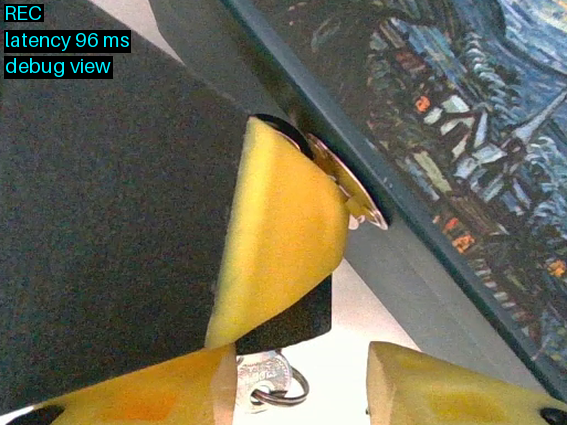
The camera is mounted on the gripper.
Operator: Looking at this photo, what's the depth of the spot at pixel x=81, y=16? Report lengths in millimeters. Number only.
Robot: 54
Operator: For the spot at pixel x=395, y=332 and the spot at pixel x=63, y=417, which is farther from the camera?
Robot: spot at pixel x=395, y=332
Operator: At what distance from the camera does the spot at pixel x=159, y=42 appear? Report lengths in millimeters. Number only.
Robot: 168
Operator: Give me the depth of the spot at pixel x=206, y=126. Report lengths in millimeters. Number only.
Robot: 62
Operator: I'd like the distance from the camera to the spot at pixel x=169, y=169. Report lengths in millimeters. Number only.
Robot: 61
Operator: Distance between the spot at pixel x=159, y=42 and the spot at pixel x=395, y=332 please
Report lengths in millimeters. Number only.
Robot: 145
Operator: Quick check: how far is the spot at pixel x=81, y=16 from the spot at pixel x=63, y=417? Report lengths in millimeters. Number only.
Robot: 55
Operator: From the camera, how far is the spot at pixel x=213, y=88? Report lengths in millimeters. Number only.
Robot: 61
